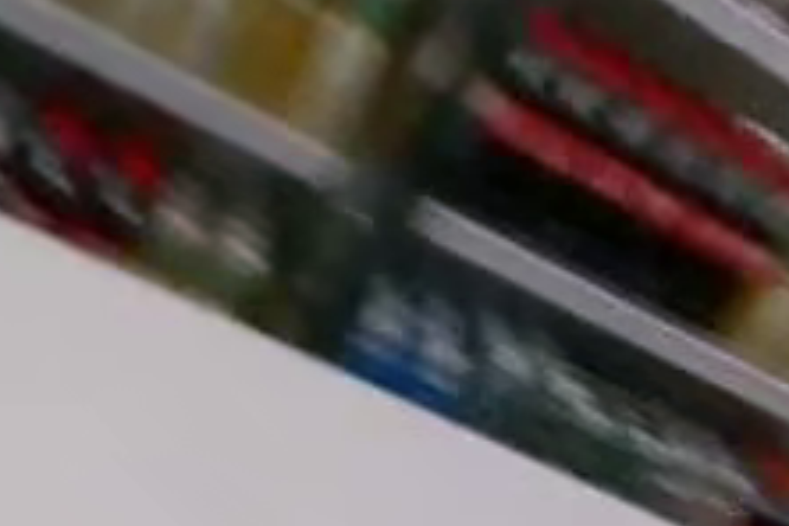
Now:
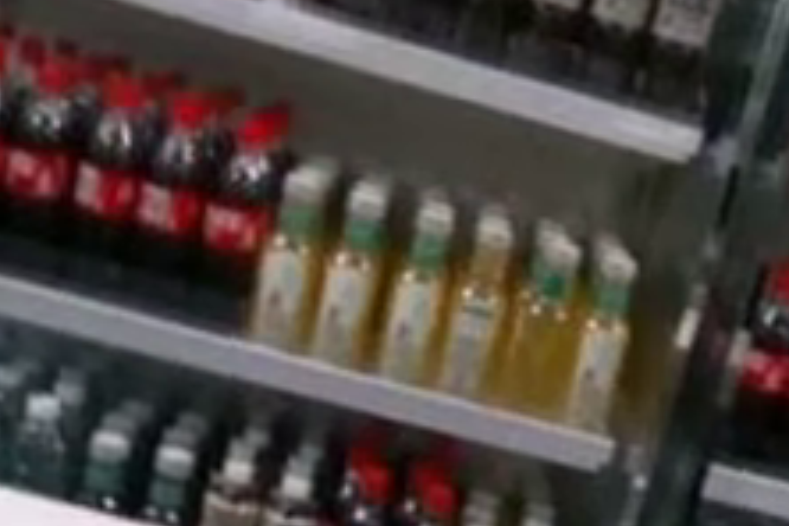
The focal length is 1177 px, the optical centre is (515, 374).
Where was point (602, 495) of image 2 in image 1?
[318, 213]
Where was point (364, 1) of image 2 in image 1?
out of view
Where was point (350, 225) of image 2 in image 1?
out of view
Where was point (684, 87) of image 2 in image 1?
out of view
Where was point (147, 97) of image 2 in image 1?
out of view
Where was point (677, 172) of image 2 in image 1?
out of view
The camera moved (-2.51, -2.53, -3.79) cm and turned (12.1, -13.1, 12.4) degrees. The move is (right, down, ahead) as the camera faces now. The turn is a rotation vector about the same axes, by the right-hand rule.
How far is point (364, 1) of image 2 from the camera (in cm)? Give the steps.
In image 1: out of view, so can't triangulate
Depth ≈ 127.4 cm
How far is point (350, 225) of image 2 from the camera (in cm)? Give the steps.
In image 1: out of view, so can't triangulate
Depth ≈ 128.6 cm
